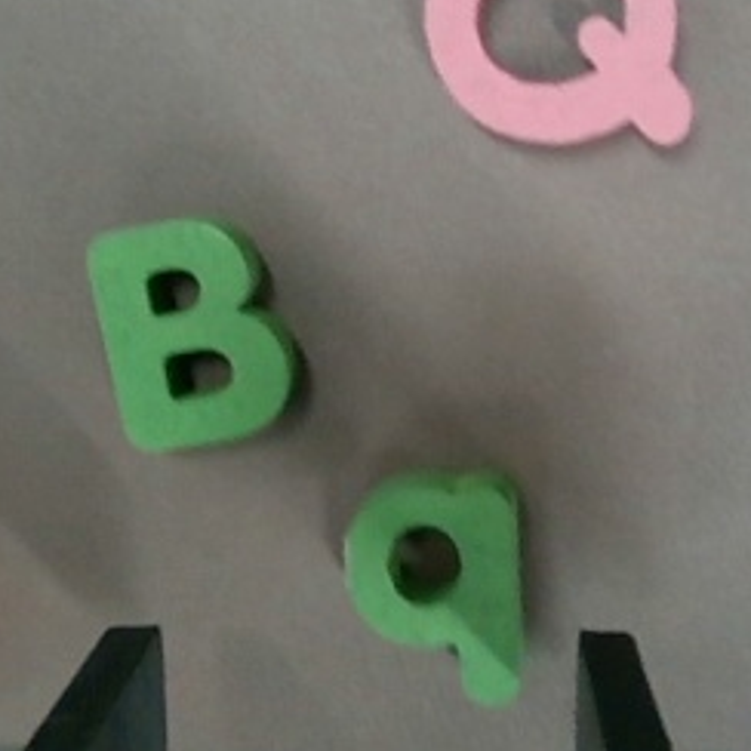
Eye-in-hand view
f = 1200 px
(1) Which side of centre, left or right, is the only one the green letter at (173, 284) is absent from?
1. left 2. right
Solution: 2
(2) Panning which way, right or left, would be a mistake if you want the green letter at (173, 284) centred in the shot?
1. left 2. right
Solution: 2
